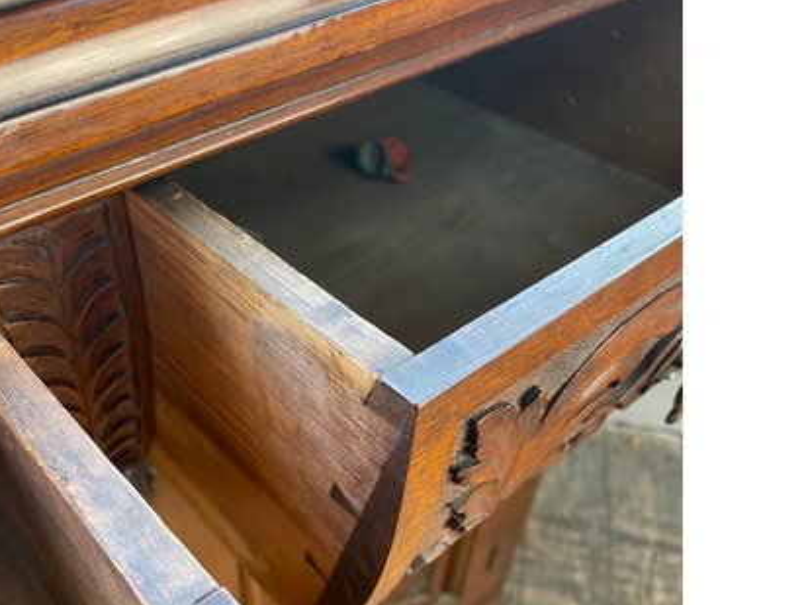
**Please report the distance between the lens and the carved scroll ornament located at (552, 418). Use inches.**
25.3

